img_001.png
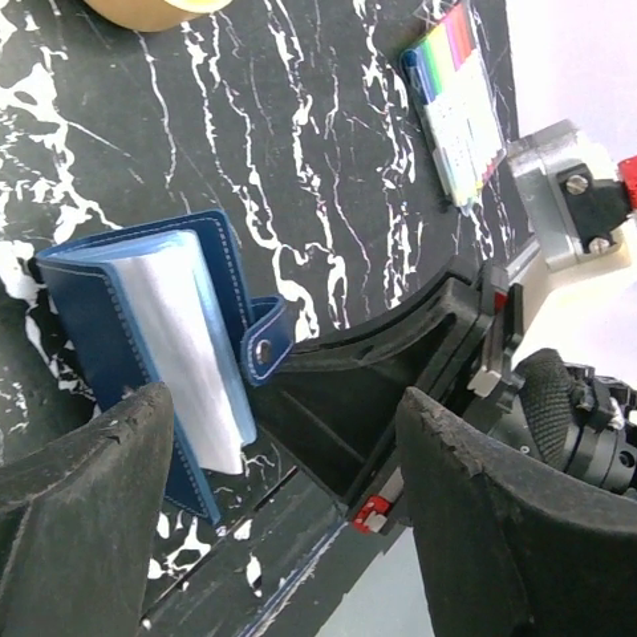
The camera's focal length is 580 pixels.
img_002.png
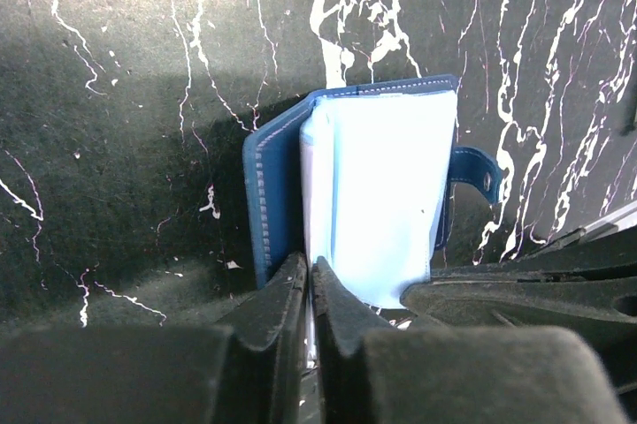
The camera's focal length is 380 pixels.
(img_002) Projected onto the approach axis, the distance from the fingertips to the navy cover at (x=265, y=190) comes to 0.6 cm.
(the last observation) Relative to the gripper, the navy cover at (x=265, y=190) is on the left.
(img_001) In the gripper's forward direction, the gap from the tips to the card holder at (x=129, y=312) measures 4.5 cm.
